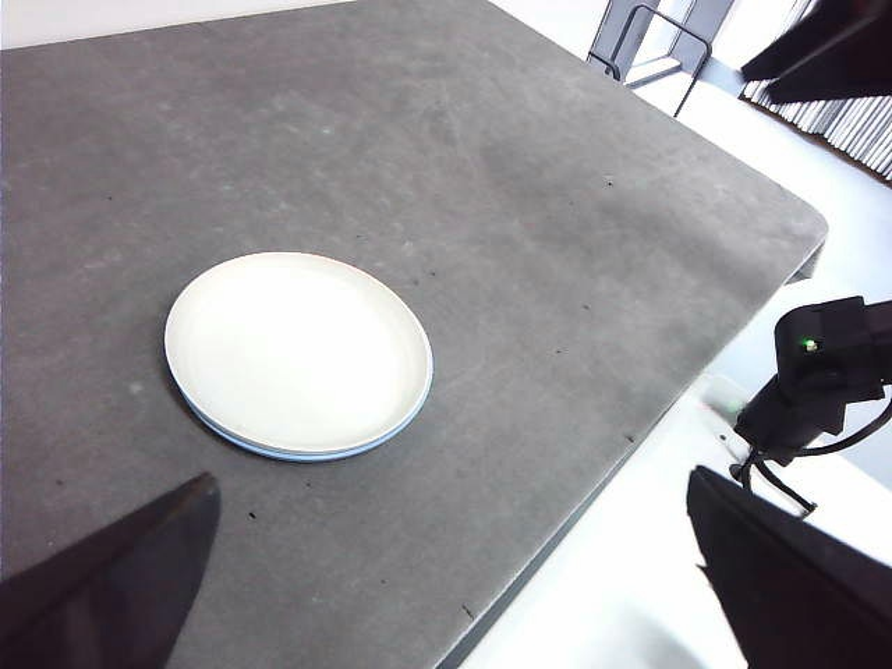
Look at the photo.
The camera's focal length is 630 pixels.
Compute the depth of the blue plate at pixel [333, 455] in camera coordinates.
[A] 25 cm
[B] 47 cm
B

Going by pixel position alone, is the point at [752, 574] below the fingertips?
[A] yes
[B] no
A

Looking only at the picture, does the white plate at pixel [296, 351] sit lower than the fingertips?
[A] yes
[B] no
B

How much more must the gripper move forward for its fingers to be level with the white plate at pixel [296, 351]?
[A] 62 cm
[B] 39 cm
B

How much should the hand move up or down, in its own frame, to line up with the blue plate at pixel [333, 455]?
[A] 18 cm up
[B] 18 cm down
B

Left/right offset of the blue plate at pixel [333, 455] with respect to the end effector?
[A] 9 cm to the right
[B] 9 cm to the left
B

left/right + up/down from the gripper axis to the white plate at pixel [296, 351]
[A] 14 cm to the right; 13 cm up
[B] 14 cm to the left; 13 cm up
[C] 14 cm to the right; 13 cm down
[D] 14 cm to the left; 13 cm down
D

